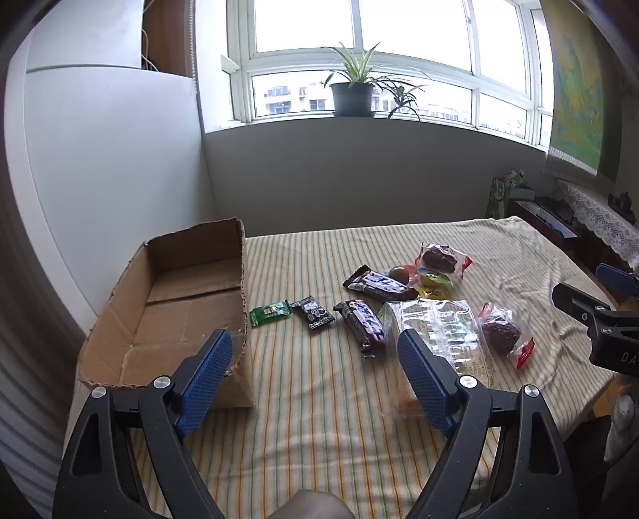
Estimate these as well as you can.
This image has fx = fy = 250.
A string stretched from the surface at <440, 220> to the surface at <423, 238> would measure 60 centimeters.
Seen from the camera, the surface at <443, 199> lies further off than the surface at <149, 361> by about 63 centimeters.
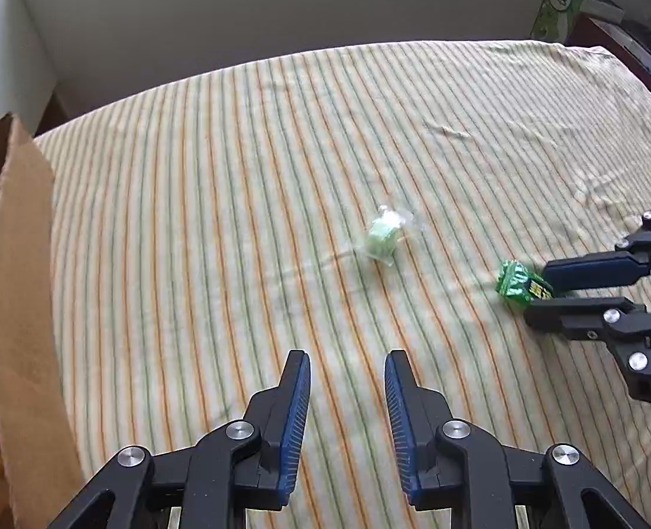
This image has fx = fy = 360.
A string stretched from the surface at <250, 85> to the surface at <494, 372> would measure 24 centimeters.
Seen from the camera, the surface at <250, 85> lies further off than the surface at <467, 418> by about 10 centimeters.
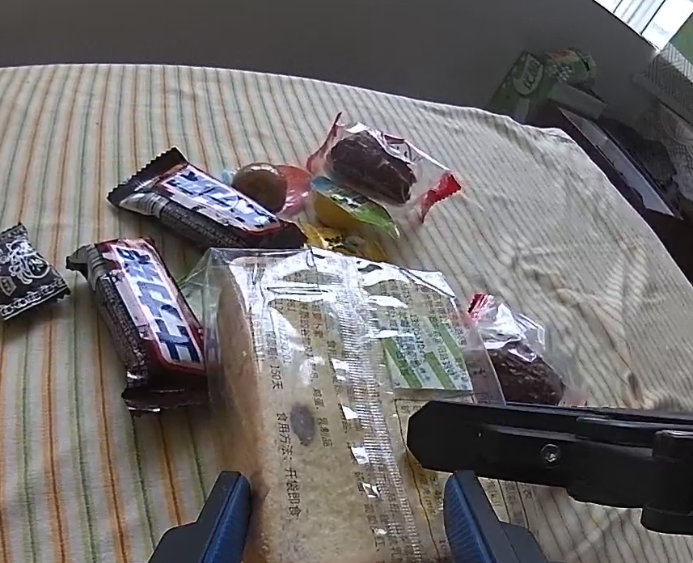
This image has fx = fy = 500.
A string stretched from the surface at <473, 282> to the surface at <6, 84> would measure 30 centimeters.
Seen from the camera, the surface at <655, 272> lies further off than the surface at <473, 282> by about 11 centimeters.
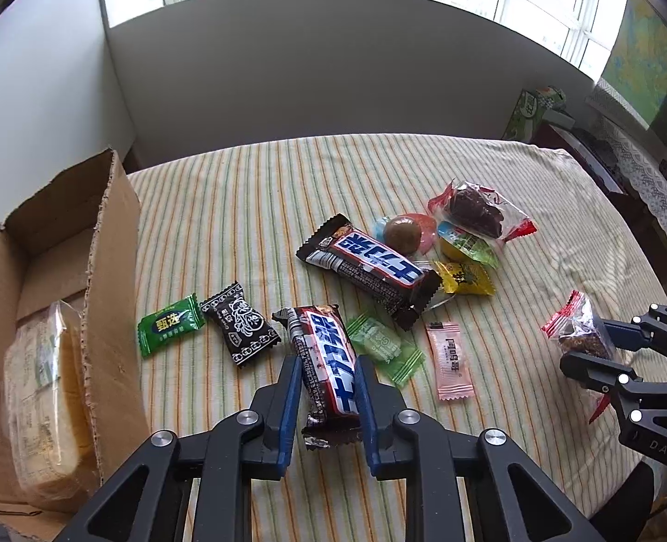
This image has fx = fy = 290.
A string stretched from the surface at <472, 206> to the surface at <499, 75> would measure 76 centimeters.
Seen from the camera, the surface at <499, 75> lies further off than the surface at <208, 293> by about 41 centimeters.
